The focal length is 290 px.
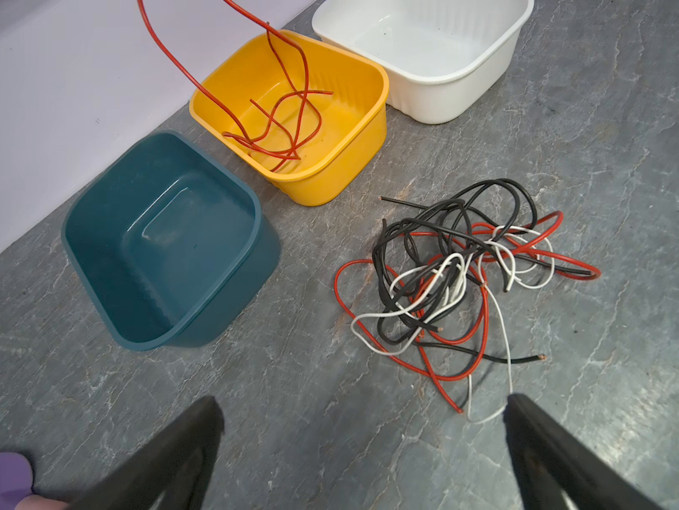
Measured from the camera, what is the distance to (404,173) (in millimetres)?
314

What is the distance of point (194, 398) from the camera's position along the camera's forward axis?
283 millimetres

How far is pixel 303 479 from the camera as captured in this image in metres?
0.23

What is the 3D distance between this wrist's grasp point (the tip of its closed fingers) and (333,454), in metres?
0.17

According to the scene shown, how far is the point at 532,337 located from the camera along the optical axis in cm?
21.8

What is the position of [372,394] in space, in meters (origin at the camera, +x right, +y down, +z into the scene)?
(0.028, 0.107, 0.237)

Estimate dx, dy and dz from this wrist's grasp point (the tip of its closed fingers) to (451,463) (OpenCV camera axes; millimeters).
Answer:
(76, 90, 109)

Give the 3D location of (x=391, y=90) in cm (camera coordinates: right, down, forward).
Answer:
(6.0, -17.3, 31.9)

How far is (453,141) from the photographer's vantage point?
1.025 ft

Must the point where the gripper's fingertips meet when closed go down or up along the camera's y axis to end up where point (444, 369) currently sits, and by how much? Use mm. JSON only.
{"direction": "down", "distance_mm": 37}

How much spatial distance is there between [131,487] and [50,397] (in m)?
0.39

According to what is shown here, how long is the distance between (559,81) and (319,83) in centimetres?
29.0

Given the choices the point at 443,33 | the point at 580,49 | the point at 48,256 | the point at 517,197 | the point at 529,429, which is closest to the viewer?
the point at 529,429

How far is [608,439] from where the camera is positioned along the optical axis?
0.18 meters

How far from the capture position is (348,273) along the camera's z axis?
11.28 inches

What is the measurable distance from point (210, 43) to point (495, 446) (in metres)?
0.65

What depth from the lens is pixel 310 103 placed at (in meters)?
0.39

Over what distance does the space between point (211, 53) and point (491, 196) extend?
0.52 meters

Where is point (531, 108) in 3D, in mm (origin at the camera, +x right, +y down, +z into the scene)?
(211, -150, 300)

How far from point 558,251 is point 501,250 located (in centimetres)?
4.9

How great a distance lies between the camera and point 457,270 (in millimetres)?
226

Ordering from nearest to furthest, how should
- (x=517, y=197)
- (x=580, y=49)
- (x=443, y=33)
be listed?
1. (x=517, y=197)
2. (x=580, y=49)
3. (x=443, y=33)

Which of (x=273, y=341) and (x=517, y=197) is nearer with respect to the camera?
(x=517, y=197)

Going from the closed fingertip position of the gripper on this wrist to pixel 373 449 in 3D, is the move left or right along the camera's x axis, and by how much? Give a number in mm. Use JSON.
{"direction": "right", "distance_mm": 22}

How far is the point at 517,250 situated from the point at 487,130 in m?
0.14

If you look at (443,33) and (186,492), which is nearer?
(186,492)

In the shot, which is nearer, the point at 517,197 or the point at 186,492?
the point at 186,492
